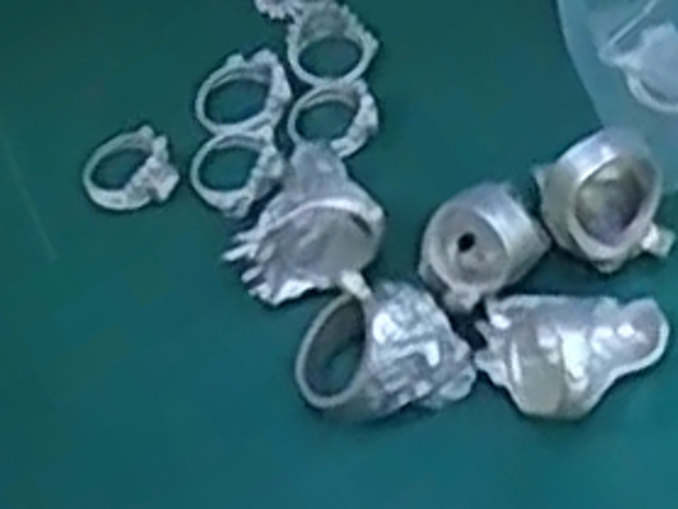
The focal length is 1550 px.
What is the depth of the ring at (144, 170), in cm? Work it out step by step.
Endpoints: (82, 188), (171, 158)
True size ~ 2.3 cm
Size in pixels = sqrt((171 - 82)**2 + (188 - 158)**2) = 94 px
Depth = focal length * true size / size in pixels = 1550 * 2.3 / 94 = 37.9 cm
